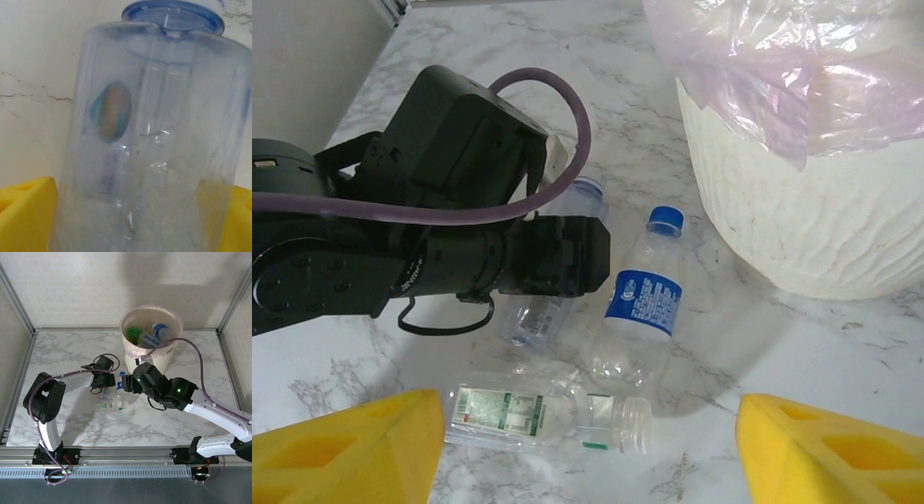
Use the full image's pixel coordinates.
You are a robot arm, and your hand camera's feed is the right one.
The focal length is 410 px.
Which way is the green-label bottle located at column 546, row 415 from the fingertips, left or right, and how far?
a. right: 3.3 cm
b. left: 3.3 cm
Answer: b
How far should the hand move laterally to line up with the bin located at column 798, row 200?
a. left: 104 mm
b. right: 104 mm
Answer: b
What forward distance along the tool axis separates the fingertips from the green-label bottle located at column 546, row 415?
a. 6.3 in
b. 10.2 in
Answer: a
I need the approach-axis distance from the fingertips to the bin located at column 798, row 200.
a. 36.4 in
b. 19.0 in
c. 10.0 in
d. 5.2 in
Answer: d
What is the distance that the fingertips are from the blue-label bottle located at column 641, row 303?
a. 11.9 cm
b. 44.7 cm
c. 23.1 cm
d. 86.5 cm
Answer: c
